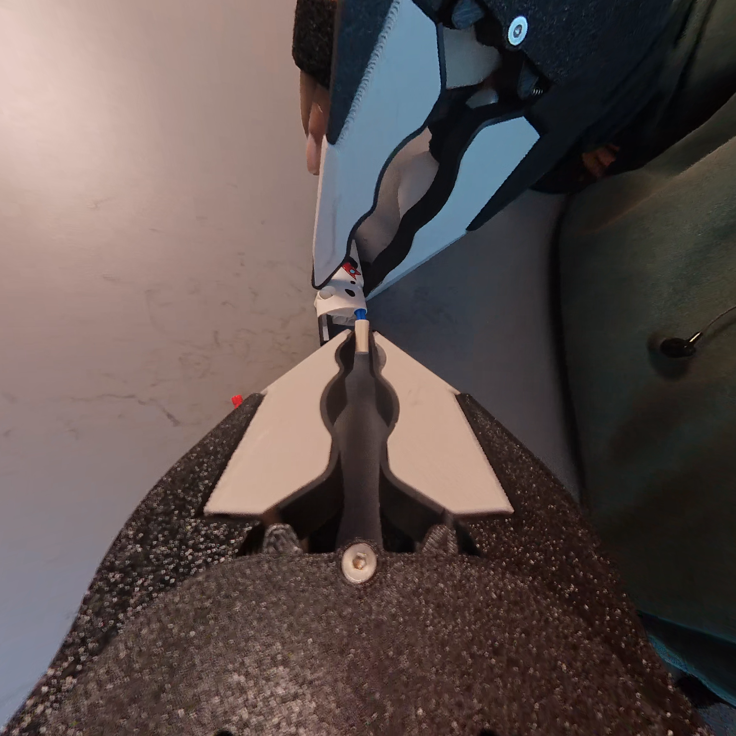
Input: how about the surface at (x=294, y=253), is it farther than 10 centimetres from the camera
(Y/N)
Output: Y
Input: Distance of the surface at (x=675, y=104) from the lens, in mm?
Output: 244 millimetres
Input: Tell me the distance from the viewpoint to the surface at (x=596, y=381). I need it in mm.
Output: 213 millimetres
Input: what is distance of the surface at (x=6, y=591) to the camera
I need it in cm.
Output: 9.8 centimetres
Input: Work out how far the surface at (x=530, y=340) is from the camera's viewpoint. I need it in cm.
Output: 23.7 centimetres
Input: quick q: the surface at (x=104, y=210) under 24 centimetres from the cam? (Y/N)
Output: Y
